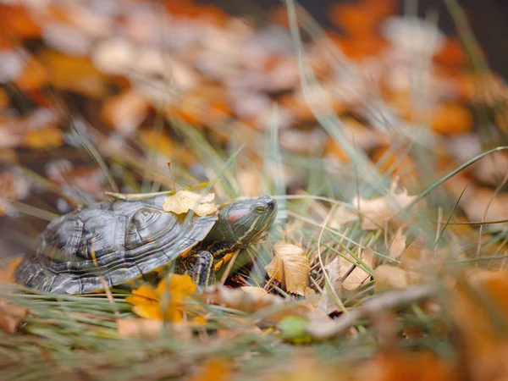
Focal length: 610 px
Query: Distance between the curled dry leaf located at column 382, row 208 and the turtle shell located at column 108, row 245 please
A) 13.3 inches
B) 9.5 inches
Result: B
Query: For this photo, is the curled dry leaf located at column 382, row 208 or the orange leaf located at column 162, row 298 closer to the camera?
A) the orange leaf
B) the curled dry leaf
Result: A
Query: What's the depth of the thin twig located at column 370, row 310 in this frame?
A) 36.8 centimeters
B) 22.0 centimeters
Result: A
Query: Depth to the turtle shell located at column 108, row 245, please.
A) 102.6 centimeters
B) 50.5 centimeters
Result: B
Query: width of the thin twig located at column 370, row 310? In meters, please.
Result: 0.009 meters
